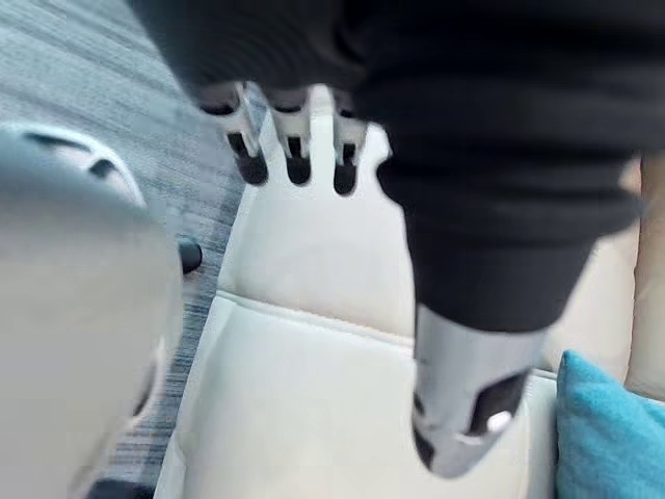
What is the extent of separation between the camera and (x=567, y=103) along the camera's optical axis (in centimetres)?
4.1

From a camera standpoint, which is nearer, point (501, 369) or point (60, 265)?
point (501, 369)

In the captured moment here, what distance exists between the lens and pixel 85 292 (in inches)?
4.89

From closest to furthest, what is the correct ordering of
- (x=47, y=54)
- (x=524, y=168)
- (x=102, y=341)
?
(x=524, y=168) → (x=102, y=341) → (x=47, y=54)

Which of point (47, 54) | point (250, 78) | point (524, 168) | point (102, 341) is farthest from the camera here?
point (47, 54)

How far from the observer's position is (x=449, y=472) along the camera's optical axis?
3.27 inches

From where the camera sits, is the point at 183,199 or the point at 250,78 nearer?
the point at 250,78

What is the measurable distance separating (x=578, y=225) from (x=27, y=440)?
183 mm

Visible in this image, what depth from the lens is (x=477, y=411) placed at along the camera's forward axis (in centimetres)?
6.8

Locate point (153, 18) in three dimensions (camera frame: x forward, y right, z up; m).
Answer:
(0.060, -0.036, 0.047)

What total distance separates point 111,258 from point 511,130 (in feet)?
0.51

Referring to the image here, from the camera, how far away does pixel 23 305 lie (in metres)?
0.10

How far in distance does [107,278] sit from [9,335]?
4.1cm

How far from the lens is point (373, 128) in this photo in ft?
0.86

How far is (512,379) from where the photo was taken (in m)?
0.06

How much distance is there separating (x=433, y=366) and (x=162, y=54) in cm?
9.6

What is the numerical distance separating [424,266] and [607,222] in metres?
0.03

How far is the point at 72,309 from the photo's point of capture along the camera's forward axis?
12.0cm

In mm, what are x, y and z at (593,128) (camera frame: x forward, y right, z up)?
(42, 34, 17)

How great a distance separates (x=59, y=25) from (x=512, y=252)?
71.7 cm

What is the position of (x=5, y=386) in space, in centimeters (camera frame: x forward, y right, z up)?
(10.2, -11.1, -4.2)

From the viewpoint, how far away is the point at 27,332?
0.339ft

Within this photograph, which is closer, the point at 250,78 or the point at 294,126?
the point at 250,78
